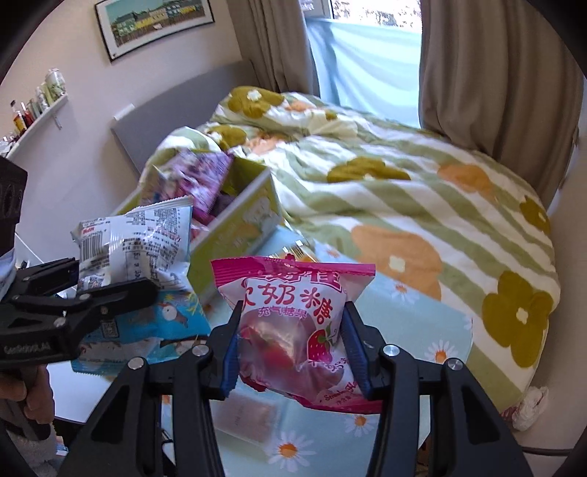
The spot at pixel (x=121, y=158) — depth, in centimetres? approx. 96.1cm
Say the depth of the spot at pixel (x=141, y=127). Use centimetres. approx. 90.3cm
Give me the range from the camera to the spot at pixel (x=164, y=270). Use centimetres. approx. 12.2cm
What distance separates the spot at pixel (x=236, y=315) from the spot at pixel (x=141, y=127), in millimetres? approx. 1361mm
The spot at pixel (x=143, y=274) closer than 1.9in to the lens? no
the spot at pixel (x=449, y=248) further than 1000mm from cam no
